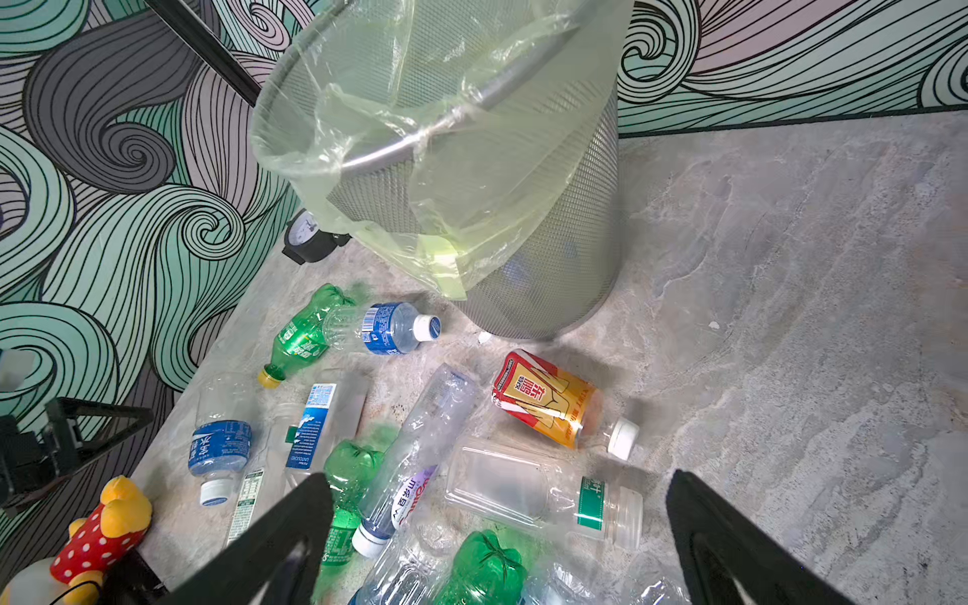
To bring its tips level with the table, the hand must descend 261 millimeters.
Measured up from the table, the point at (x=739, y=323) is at 0 millimeters.
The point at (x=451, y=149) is 271 millimeters above the table.
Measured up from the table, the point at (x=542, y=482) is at 51 millimeters.
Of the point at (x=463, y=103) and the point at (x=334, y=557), the point at (x=334, y=557) is lower.
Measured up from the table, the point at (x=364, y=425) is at 0 millimeters.
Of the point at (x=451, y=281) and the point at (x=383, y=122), the point at (x=383, y=122) is higher.
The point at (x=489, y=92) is 283 millimeters above the table.
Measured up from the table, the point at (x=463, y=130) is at 276 millimeters.
